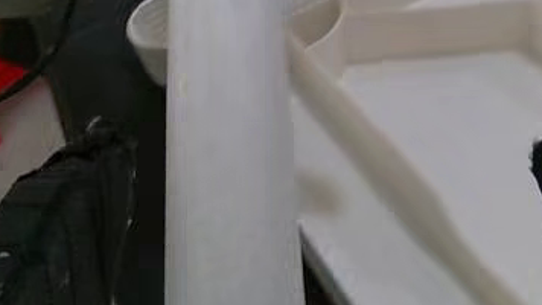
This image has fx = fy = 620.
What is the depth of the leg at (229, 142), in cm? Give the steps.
Physical size ≈ 3.0 cm
Opposite edges: (166, 142), (293, 142)
Size in the image = 293 − 166 = 127 px
Distance from the camera = focal length × physical size / size in the image = 620 × 3.0 / 127 = 14.6 cm
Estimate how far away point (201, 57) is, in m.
0.15
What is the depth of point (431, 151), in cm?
28.6
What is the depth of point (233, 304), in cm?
12.9
